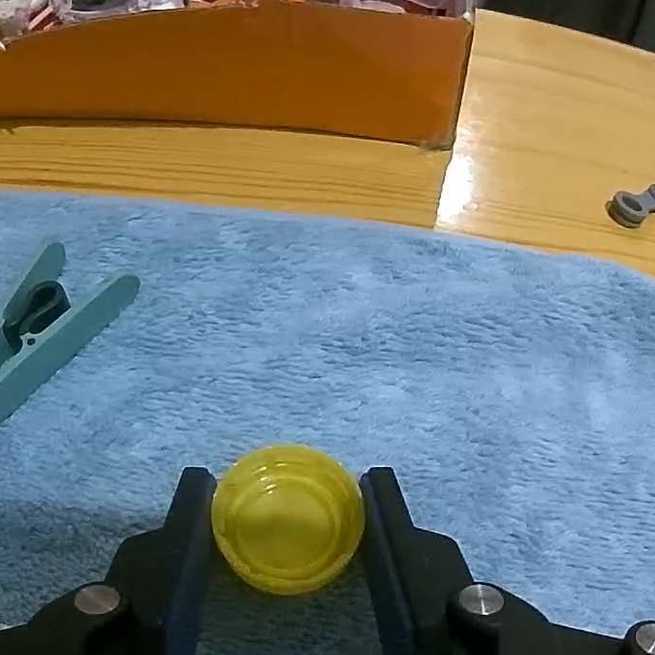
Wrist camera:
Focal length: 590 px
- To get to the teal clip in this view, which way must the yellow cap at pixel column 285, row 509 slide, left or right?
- Left.
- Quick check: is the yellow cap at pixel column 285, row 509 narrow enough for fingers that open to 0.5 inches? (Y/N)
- N.
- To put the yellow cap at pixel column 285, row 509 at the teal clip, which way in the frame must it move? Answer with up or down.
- Up.
